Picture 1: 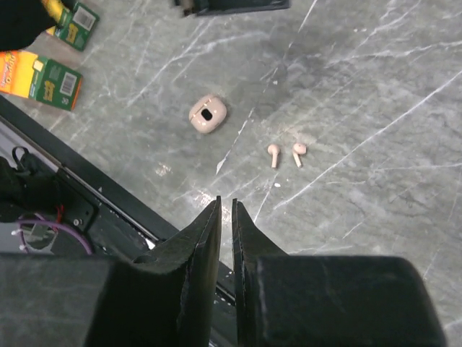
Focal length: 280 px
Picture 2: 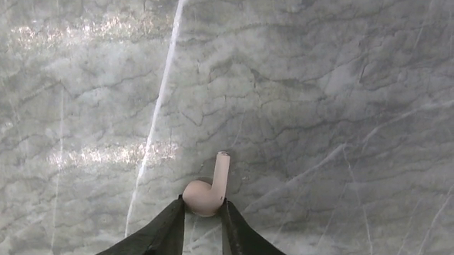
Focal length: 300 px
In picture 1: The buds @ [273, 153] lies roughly 23.5 cm from the fingertips.
